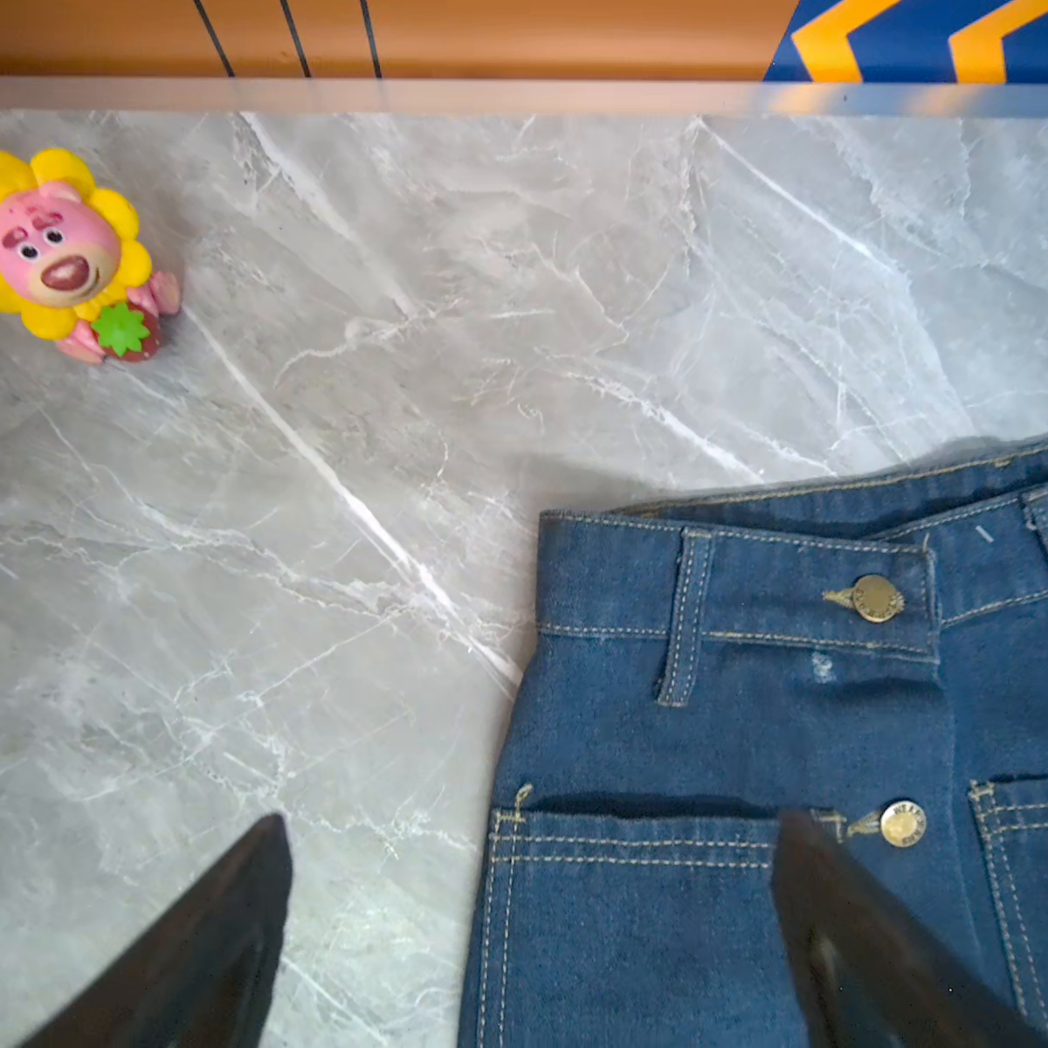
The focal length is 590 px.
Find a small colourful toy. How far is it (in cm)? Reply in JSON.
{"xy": [43, 230], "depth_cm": 19.5}
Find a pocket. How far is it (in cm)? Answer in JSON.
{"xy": [624, 948], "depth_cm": 20.9}
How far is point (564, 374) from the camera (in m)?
0.253
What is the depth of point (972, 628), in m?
0.237
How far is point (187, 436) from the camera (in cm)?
23.7
